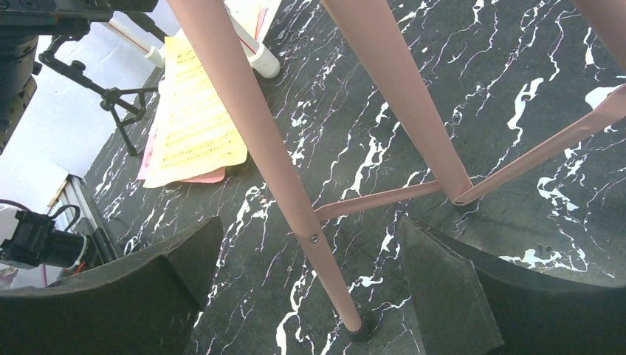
- the yellow pages at (x=192, y=126) compared to pixel (x=477, y=258), nearer: pixel (x=477, y=258)
- the table at (x=517, y=111) depth: 27.3 cm
- lens-to-pixel (x=125, y=304) distance: 7.3 cm
- lens-to-pixel (x=117, y=196) distance: 63.2 cm
- measured depth of pixel (x=524, y=78): 28.0 cm
